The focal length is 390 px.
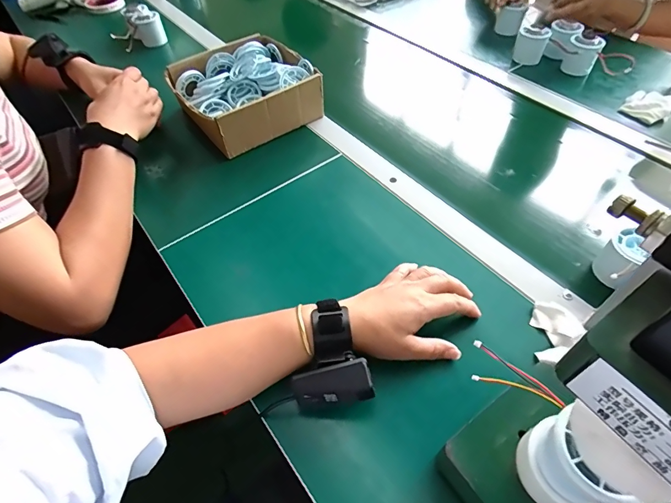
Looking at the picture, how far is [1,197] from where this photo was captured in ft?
1.29

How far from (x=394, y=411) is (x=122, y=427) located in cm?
22.2

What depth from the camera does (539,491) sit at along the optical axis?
0.28 m

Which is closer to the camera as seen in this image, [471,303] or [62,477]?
[62,477]

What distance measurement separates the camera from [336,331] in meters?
0.35

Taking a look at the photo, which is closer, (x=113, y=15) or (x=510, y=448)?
(x=510, y=448)

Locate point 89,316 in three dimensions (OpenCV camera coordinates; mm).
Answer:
(-291, 77, 461)

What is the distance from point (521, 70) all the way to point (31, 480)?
3.033 ft

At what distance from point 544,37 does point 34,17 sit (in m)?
1.29

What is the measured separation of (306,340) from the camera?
13.90 inches

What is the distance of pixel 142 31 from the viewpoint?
0.88m

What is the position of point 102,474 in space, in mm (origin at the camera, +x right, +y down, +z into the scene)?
(-157, 150, 262)

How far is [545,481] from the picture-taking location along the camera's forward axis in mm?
263

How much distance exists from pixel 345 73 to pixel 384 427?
6.558 ft

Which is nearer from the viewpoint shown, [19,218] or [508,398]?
[508,398]

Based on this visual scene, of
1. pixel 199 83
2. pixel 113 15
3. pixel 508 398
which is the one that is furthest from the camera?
pixel 113 15

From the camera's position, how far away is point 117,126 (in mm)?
519

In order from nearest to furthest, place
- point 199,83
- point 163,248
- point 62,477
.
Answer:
1. point 62,477
2. point 163,248
3. point 199,83

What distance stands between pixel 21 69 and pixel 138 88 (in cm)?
32.4

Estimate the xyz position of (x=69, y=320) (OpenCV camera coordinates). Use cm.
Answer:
(-30.9, 8.0, 45.2)

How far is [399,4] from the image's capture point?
1039 millimetres

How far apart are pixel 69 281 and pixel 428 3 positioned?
1131 mm

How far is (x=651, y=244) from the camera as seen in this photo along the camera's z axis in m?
0.15
